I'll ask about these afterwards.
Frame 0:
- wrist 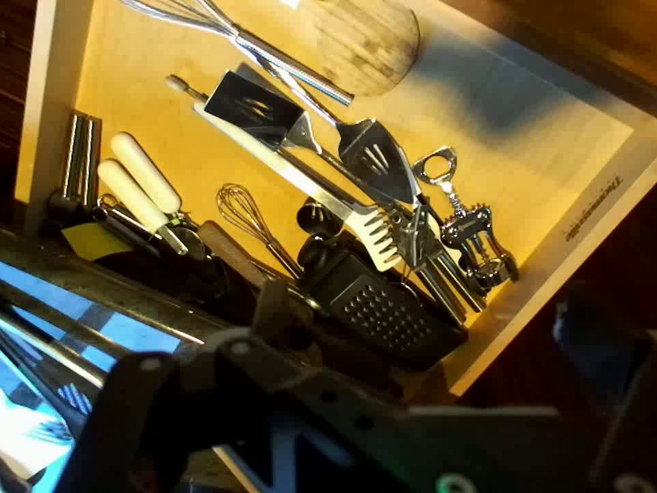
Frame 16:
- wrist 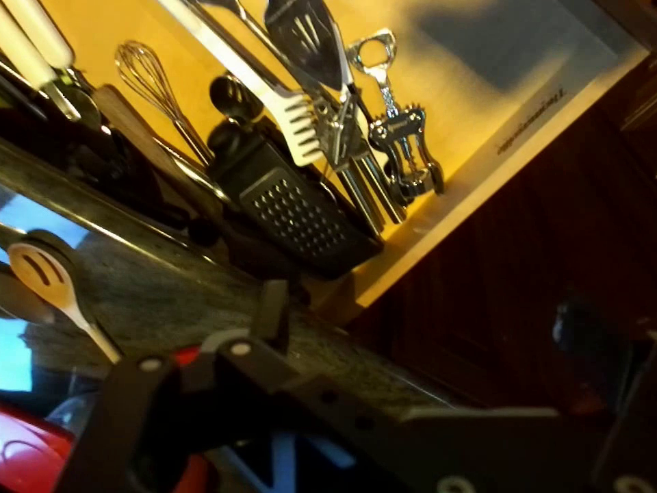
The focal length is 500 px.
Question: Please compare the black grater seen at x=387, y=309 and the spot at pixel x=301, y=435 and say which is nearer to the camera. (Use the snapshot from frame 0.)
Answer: the spot at pixel x=301, y=435

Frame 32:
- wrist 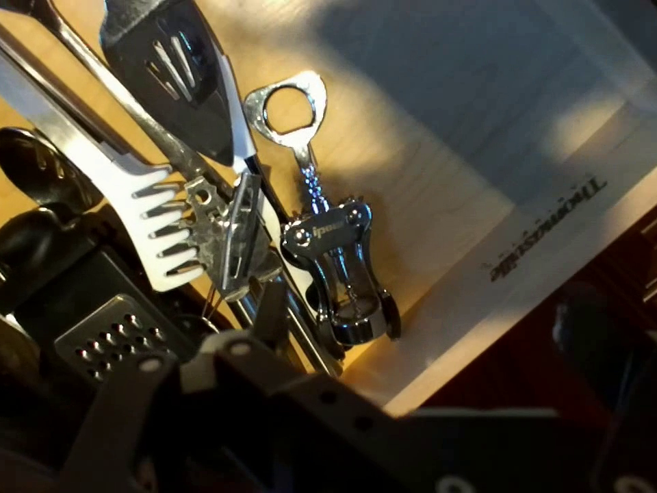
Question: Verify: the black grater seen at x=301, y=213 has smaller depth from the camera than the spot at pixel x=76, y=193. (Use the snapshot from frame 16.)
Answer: no

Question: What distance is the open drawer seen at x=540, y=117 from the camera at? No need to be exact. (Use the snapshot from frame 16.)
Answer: 47 cm

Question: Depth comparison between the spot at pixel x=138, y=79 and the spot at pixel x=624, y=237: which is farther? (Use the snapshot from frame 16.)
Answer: the spot at pixel x=624, y=237

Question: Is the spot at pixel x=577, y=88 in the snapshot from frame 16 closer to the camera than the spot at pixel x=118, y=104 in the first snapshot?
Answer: yes

